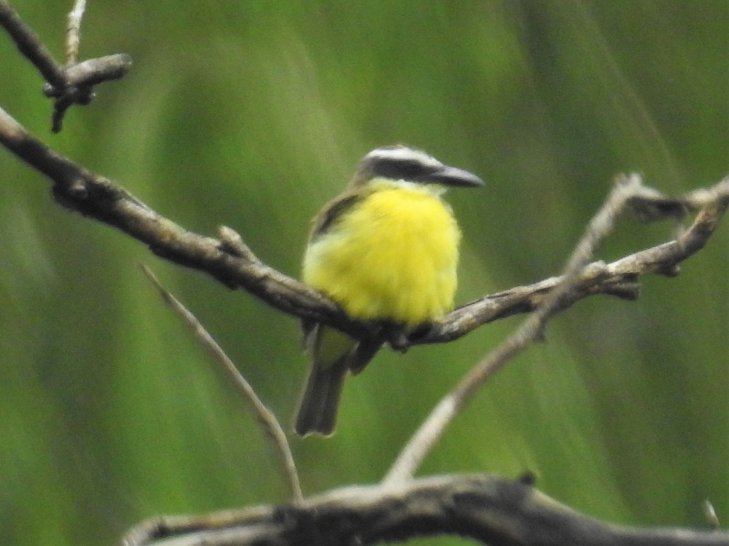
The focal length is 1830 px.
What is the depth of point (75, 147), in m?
1.53
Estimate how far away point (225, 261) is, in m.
1.23
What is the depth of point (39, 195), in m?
1.52
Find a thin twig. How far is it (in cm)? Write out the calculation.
Location: (516, 338)
Endpoints: (389, 485), (641, 183)
Size in pixels = √((641 − 389)² + (485 − 183)²) = 393 px
Physical size ≈ 23.0 cm
Distance from the camera = focal length × physical size ÷ size in pixels = 1830 × 23.0 ÷ 393 = 107.1 cm
